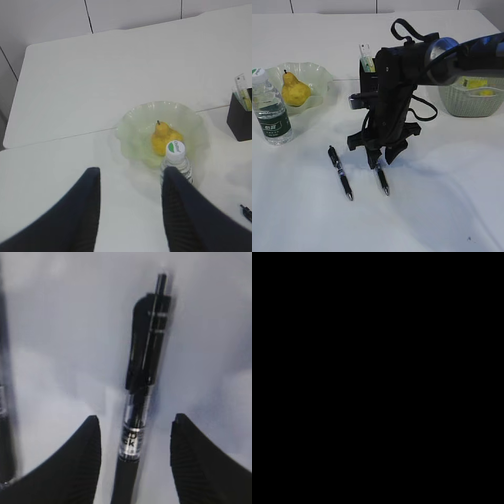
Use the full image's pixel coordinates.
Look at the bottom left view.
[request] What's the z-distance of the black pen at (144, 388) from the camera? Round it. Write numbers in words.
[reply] twelve centimetres
